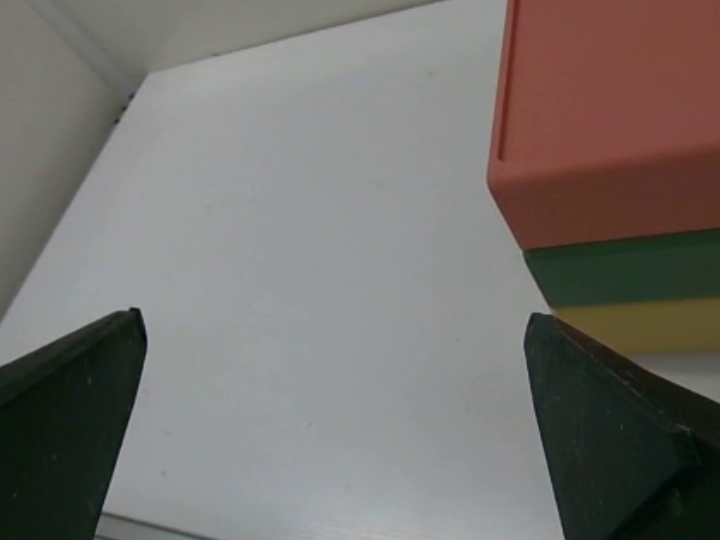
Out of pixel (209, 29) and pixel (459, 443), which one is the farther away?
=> Pixel (209, 29).
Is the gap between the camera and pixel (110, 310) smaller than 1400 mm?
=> Yes.
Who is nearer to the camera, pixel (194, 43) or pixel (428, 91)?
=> Pixel (428, 91).
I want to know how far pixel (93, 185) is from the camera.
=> ~1017 mm.
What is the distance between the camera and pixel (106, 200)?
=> ~970 mm.
